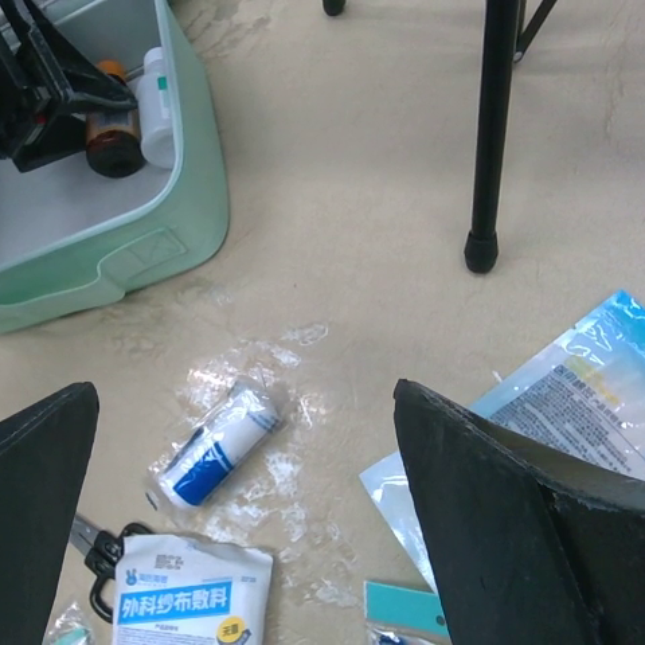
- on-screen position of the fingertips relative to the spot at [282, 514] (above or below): above
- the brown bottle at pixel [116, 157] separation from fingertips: 329 mm
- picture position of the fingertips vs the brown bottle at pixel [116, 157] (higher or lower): lower
